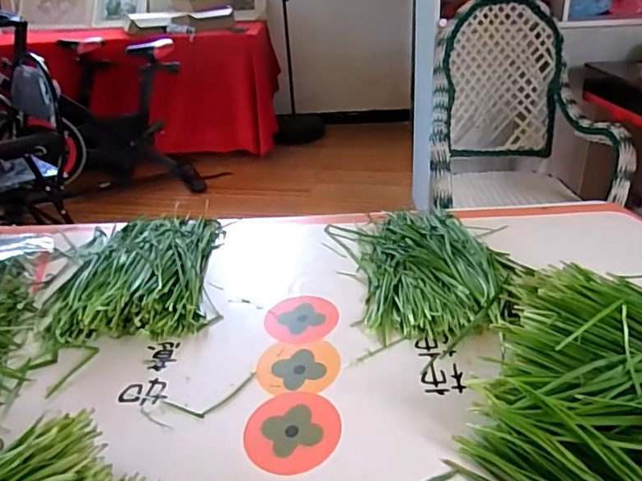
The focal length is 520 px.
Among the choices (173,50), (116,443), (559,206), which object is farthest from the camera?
(173,50)

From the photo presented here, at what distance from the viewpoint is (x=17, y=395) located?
58.9 cm

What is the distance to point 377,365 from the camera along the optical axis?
0.591 metres

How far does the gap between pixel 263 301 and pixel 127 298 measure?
0.172 metres

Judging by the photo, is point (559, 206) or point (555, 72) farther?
point (555, 72)

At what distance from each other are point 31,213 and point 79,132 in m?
0.460

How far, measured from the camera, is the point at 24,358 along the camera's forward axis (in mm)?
647

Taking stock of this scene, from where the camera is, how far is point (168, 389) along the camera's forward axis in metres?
0.585

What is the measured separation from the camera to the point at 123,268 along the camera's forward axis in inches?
28.70

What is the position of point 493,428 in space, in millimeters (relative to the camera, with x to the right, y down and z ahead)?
(162, 177, 480)

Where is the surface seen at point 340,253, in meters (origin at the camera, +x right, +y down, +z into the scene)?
(0.032, 0.020, 0.823)

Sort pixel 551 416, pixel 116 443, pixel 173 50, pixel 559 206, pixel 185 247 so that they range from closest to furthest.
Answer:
pixel 551 416, pixel 116 443, pixel 185 247, pixel 559 206, pixel 173 50

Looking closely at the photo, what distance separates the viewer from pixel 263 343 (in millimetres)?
642

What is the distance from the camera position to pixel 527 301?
590mm

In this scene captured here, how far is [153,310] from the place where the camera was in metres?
0.670

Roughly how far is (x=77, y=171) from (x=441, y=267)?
239.1 centimetres

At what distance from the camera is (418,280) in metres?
0.707

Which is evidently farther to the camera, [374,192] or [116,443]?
[374,192]

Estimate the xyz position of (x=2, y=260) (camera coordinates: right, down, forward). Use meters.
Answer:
(-0.474, 0.030, 0.807)

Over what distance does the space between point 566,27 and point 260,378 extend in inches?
72.19

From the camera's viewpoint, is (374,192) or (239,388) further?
(374,192)

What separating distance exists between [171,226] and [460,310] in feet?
1.696
